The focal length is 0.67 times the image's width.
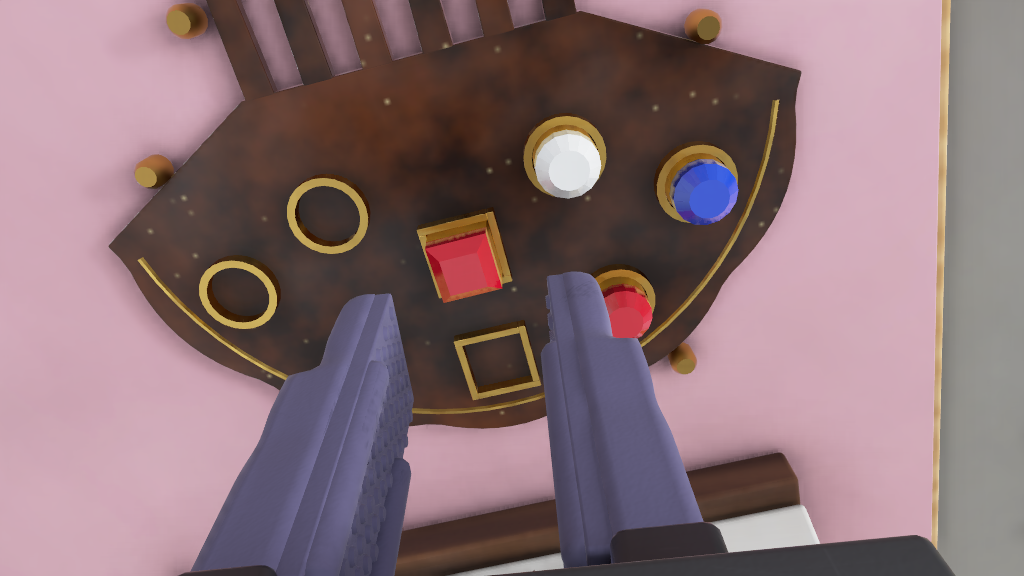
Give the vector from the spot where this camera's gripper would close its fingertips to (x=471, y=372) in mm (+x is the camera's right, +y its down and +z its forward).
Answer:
(-5, 15, 62)

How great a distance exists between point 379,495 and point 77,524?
0.19 metres

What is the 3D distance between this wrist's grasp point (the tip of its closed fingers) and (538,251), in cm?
5.5

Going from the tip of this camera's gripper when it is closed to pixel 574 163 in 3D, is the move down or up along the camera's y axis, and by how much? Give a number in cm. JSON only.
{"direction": "up", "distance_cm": 4.2}

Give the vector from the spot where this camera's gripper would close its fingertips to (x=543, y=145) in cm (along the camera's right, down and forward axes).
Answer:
(1.5, -4.7, 2.2)

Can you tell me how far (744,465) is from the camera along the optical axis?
0.777ft

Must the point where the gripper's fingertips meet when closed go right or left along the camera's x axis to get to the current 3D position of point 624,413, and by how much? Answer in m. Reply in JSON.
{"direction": "right", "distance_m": 0.024}

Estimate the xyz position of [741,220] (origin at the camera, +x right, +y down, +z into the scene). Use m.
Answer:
(0.065, -0.019, 0.197)

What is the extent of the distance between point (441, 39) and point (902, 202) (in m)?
0.14

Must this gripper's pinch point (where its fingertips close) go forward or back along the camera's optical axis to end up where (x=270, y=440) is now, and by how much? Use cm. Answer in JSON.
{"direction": "back", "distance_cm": 4.9}

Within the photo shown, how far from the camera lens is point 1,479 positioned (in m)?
0.24

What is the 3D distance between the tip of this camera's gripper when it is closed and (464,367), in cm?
6.1

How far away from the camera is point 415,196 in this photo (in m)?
0.19

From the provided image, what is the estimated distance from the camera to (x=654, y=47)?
0.579 ft

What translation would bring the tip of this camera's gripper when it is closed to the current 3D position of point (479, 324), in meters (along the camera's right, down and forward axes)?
(-0.002, 0.000, 0.058)

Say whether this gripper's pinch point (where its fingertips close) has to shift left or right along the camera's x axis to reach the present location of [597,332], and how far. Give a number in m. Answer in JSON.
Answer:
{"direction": "right", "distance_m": 0.023}

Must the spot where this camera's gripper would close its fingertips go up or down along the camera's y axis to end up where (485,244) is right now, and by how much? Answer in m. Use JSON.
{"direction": "up", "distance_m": 0.023}

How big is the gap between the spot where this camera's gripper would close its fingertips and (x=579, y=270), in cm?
6.0

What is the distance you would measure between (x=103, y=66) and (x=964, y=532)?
337mm

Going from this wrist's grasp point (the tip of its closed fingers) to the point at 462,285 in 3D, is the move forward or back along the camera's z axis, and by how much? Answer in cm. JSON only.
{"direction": "forward", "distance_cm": 3.4}
